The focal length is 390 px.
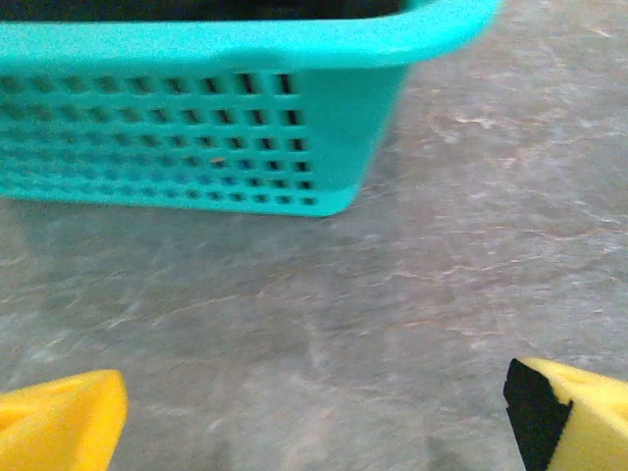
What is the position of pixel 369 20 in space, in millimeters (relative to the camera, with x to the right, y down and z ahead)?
(13, -47, 83)

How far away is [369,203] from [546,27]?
8.45 inches

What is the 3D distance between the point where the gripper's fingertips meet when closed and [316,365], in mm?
53

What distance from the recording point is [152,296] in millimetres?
167

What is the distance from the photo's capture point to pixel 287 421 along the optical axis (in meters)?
0.134

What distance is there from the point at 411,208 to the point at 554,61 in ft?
0.542

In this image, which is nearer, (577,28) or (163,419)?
(163,419)

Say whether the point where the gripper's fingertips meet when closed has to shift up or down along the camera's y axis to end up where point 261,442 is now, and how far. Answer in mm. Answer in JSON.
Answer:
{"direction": "down", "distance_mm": 35}

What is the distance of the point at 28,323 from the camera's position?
0.537 ft

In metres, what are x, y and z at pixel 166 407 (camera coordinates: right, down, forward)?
(-0.052, 0.062, 0.140)

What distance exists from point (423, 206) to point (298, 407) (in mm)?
108

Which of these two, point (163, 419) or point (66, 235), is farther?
point (66, 235)

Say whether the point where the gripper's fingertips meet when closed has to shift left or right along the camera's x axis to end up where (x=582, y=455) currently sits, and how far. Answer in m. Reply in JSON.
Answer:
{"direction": "right", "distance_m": 0.048}

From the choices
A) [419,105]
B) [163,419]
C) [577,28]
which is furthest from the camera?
[577,28]

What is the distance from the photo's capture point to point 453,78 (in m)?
0.248

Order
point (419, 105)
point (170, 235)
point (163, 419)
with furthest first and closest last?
point (419, 105), point (170, 235), point (163, 419)

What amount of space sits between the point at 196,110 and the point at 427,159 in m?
0.131

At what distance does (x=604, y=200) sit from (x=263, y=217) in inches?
6.43

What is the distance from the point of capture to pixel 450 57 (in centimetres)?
26.3

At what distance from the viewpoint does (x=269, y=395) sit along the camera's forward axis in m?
0.140

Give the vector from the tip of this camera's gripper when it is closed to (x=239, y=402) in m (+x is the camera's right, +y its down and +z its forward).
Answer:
(-0.026, 0.025, 0.045)

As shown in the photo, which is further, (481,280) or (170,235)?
(170,235)

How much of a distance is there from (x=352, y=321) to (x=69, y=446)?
103 millimetres

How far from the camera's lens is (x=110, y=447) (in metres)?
0.089

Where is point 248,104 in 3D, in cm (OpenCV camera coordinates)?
(-1.8, -3.8, 11.2)

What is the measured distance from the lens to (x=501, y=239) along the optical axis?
0.566ft

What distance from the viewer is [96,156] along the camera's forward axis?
0.149m
